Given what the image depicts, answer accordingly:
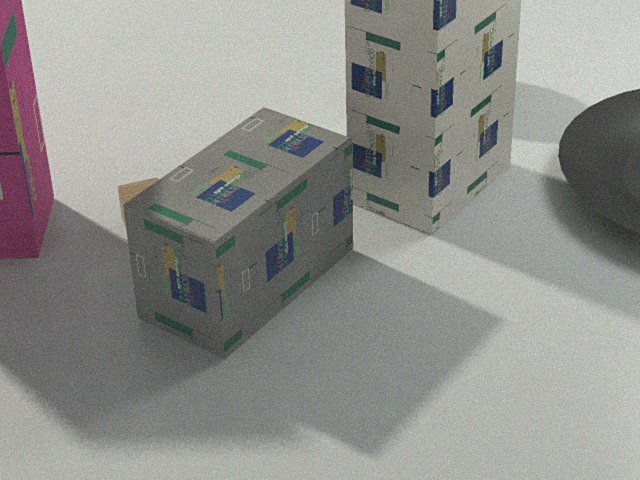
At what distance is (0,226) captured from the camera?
2.621ft

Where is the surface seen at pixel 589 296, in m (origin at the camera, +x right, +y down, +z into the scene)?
(0.151, 0.032, 0.771)

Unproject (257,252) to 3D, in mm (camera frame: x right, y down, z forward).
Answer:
(-33, 7, 725)

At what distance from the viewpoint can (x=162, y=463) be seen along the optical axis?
673 millimetres

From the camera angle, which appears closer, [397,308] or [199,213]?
[199,213]

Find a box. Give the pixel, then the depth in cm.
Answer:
(241, 229), 70.5 cm

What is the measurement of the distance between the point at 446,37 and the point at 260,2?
0.355 meters

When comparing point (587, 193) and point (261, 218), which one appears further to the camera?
point (587, 193)

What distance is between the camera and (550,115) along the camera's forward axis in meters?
0.931

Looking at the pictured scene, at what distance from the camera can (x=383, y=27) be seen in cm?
76.5

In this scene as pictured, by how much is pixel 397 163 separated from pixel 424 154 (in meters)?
0.023

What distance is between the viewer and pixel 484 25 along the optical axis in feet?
2.575

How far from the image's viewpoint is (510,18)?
809 millimetres

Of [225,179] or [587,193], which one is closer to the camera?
[225,179]

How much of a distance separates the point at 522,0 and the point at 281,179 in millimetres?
412

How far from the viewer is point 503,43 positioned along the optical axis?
2.667ft

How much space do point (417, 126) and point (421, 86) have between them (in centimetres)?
2.7

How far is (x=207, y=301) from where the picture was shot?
71.7cm
